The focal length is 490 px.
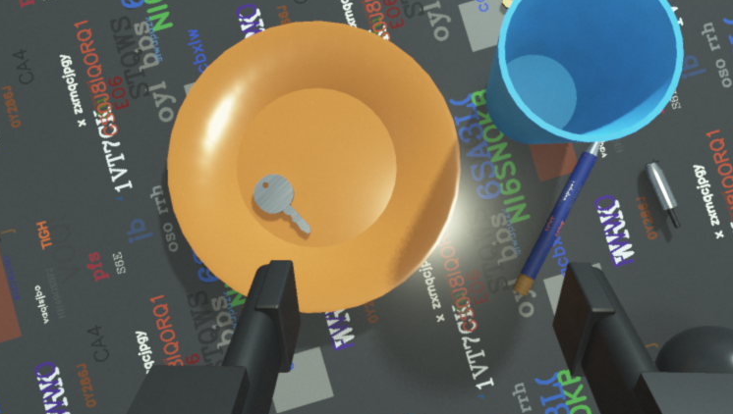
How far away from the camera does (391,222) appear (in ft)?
1.023

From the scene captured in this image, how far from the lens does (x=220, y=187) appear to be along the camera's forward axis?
1.034 feet

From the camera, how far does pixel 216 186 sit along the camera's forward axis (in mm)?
314

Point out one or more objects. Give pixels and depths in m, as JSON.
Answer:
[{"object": "cup", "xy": [584, 57], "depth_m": 0.294}, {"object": "plug", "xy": [661, 190], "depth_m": 0.305}, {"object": "key", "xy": [278, 198], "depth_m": 0.315}, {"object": "plate", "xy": [333, 153], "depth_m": 0.318}, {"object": "pen", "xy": [556, 219], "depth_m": 0.307}]

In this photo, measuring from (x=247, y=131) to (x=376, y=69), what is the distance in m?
0.094

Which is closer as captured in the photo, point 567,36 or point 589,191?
point 567,36

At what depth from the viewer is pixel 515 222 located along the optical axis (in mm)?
317

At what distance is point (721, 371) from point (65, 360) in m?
0.389

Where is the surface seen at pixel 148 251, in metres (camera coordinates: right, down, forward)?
(-0.142, 0.029, 0.324)

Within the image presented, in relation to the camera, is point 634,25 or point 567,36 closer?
point 634,25

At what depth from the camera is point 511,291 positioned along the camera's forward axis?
1.036ft

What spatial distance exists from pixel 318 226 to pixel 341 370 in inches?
3.73

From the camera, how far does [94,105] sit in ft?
1.076

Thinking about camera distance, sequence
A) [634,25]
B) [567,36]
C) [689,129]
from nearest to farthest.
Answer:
[634,25] → [567,36] → [689,129]

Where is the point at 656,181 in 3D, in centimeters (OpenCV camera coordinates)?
(18.5, -1.7, 30.6)

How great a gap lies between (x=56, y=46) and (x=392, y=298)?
0.916 ft

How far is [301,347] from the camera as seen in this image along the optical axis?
319mm

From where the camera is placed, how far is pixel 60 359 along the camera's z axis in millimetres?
324
